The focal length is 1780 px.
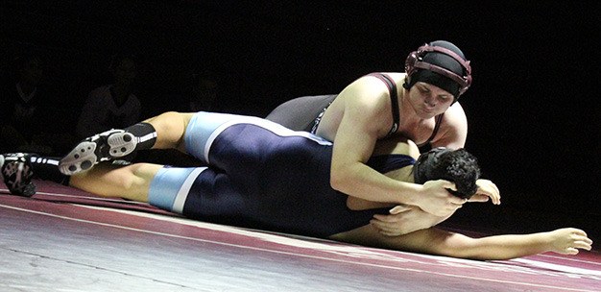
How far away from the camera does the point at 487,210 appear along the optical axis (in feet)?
40.0

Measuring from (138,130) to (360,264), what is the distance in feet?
5.18

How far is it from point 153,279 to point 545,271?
104 inches

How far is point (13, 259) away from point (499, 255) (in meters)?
2.84

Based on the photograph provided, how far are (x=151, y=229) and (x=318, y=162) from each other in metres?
0.92

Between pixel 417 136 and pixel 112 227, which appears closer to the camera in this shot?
pixel 112 227

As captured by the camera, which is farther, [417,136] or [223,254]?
[417,136]

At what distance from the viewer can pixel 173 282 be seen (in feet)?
11.0

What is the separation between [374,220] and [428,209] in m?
0.38

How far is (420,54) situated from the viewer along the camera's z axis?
18.8 feet

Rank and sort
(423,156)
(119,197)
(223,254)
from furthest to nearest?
(119,197) → (423,156) → (223,254)

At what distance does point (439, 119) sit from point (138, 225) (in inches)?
52.4

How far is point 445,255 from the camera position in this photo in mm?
5963

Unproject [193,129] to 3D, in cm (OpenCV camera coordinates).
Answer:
(-38, -6, 640)

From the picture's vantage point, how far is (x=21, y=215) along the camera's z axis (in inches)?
191

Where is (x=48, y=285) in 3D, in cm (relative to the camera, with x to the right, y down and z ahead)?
(-42, 23, 294)

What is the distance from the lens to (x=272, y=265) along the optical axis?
4.19m

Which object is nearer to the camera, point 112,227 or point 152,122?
point 112,227

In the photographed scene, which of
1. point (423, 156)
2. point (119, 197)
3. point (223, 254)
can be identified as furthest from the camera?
point (119, 197)

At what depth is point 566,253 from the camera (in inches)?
226

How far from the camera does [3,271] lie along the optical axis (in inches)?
120

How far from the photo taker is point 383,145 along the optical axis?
5910mm

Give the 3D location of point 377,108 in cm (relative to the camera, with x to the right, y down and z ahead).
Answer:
(25, -12, 566)
